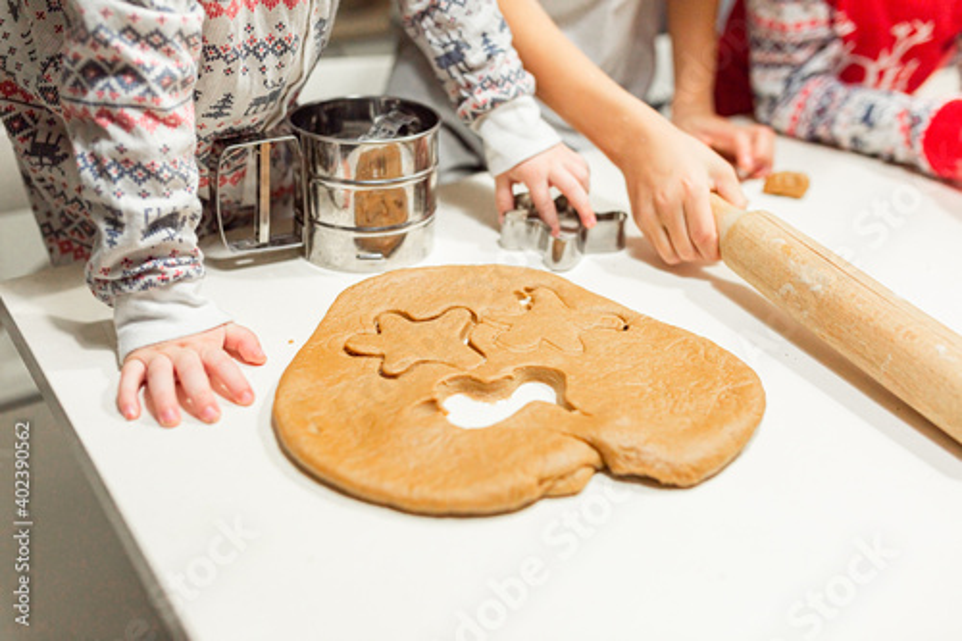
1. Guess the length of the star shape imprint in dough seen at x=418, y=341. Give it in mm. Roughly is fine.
85 mm
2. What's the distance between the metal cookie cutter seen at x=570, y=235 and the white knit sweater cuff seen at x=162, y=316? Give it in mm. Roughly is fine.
294 mm
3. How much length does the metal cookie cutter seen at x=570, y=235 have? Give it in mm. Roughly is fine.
90 mm
